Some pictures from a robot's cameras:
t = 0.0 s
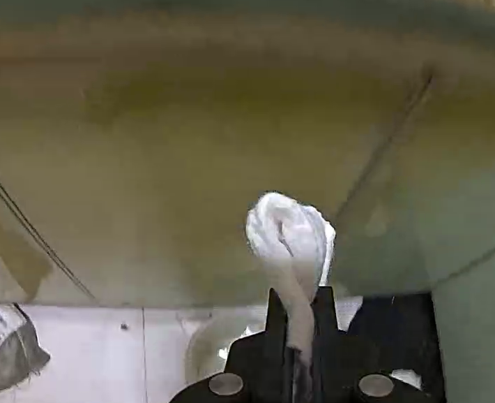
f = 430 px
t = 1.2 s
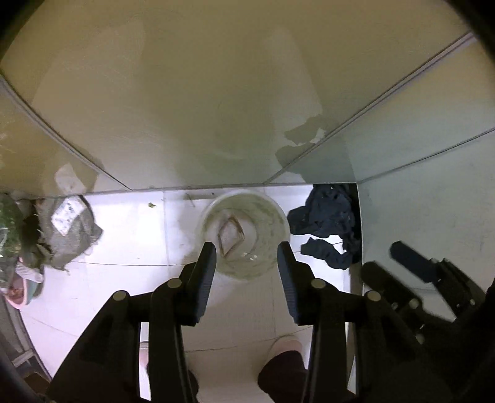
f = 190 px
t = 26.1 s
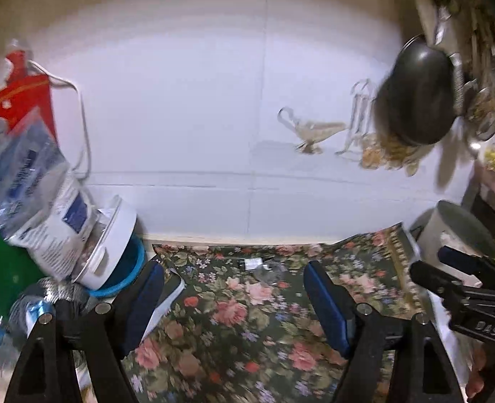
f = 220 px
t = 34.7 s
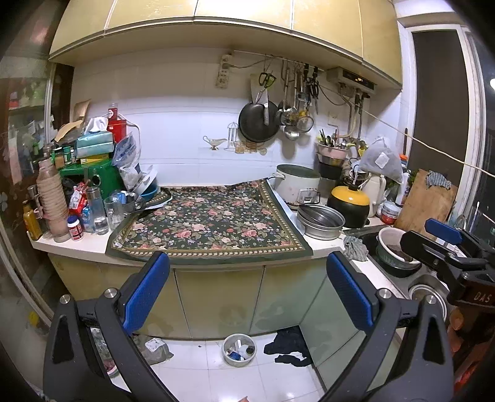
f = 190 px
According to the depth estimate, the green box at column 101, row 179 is 0.620 m from the camera.
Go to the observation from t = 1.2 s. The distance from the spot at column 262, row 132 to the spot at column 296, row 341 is 0.643 m.
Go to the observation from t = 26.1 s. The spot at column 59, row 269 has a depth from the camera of 0.236 m.
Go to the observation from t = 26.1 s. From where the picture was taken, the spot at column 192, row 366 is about 0.264 m away.
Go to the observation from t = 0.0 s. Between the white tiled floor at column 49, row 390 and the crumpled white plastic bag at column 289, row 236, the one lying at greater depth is the white tiled floor.
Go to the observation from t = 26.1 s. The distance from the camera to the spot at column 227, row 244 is 0.462 m.
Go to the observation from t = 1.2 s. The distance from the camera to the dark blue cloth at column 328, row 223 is 0.575 m.
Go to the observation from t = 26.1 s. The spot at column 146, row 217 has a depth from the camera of 0.419 m.
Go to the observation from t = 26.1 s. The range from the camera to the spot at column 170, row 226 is 0.435 m.
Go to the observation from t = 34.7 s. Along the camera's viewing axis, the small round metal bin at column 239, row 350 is 0.775 m out.
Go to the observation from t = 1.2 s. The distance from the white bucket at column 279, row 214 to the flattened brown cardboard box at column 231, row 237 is 0.170 m.
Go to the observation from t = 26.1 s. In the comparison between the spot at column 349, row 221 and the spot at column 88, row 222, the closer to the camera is the spot at column 88, row 222.
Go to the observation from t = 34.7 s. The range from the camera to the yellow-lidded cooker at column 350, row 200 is 0.830 m.
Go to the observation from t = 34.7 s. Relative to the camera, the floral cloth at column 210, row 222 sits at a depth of 0.785 m.
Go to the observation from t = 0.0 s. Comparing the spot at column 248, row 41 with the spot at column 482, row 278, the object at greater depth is the spot at column 482, row 278.
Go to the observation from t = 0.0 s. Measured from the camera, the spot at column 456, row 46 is 0.186 m away.
